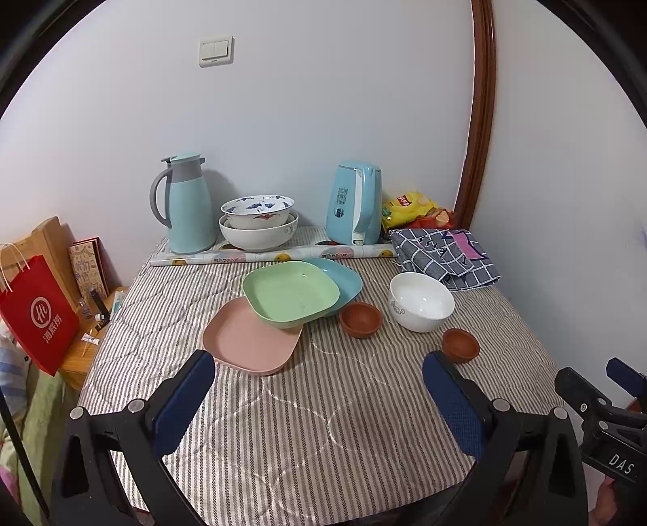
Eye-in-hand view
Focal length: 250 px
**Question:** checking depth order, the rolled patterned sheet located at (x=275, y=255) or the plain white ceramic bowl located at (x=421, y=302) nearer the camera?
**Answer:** The plain white ceramic bowl, by the look of it.

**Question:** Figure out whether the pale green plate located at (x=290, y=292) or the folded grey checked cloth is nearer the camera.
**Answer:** That would be the pale green plate.

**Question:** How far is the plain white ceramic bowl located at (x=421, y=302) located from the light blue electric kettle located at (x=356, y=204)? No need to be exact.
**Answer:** Around 26 cm, point to point.

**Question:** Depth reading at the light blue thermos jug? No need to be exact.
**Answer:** About 49 cm.

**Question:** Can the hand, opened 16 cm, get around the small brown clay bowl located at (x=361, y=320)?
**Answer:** Yes

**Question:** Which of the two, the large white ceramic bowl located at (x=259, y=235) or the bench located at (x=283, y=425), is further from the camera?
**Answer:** Looks like the large white ceramic bowl.

